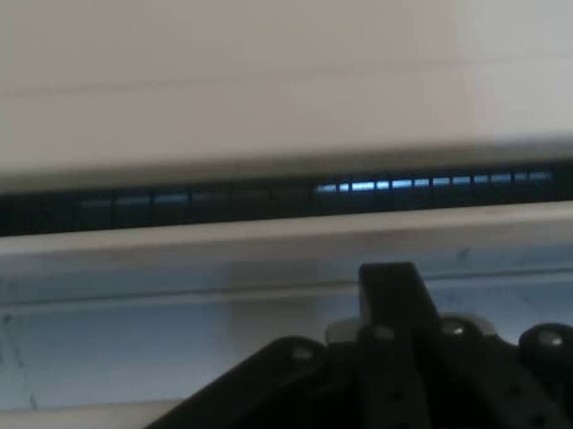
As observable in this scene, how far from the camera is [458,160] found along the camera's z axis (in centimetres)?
18.4

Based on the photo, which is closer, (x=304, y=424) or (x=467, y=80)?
(x=304, y=424)

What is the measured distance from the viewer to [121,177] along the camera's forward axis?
18.0 cm

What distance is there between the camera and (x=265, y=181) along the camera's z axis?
0.188m

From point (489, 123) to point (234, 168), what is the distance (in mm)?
61

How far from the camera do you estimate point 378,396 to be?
114mm

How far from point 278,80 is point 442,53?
0.132ft

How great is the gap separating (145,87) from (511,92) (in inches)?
3.44

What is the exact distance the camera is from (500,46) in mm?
187

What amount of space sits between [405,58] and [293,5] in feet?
0.103

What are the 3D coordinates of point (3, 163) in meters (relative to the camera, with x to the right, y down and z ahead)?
(-0.067, -0.012, 0.177)

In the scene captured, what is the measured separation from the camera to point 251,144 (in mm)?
178

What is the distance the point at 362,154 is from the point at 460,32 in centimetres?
4.0

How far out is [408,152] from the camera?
18.1cm

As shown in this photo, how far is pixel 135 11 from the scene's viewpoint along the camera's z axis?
191 millimetres

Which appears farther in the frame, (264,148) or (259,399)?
(264,148)

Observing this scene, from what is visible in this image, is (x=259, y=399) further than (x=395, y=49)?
No

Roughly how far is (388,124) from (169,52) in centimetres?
5.7

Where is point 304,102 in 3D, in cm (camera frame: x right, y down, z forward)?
(0.4, -2.7, 18.2)

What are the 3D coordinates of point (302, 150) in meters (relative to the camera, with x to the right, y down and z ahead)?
(0.004, -0.015, 0.179)

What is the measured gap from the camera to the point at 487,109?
18.2 cm
